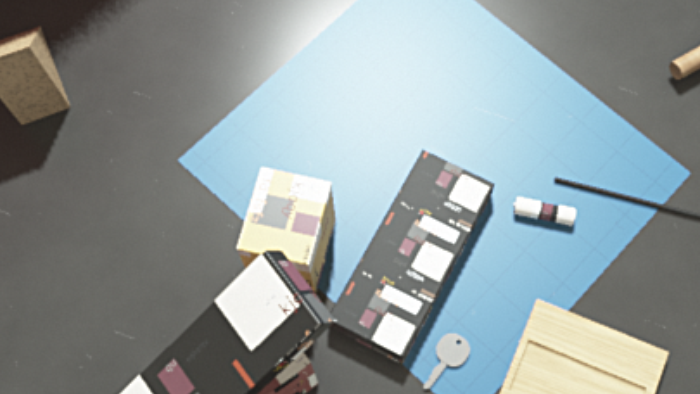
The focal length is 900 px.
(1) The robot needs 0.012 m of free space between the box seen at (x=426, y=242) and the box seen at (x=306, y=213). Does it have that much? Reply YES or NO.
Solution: YES
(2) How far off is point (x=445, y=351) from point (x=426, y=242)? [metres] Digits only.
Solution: 0.088
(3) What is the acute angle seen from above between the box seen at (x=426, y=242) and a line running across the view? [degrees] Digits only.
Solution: 61
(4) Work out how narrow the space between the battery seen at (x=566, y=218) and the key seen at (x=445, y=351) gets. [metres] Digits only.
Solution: 0.115
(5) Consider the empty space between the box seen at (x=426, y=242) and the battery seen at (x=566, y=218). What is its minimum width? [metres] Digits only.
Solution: 0.020
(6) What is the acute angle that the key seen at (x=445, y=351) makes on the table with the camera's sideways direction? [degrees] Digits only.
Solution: 52
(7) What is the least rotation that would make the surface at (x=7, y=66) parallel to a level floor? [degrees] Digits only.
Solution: 89
